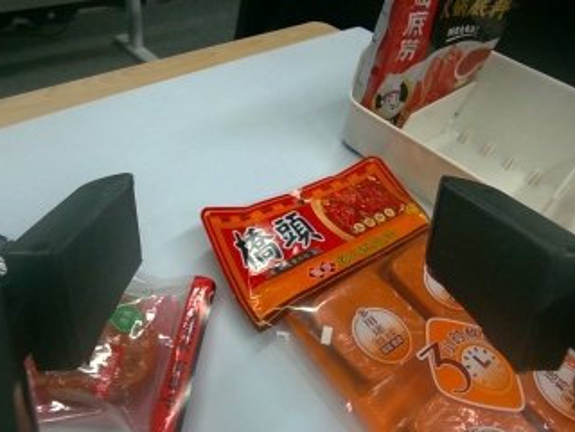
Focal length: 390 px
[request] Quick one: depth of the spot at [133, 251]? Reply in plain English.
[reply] The camera is 9.4 cm from the spot at [133, 251].
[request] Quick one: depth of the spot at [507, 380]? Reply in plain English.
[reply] The camera is 22.1 cm from the spot at [507, 380].
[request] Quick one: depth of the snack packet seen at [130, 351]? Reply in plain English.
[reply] The camera is 19.0 cm from the snack packet seen at [130, 351].
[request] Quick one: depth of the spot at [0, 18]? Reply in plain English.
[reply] The camera is 164.9 cm from the spot at [0, 18].
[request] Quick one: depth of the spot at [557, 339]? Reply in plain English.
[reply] The camera is 7.8 cm from the spot at [557, 339].
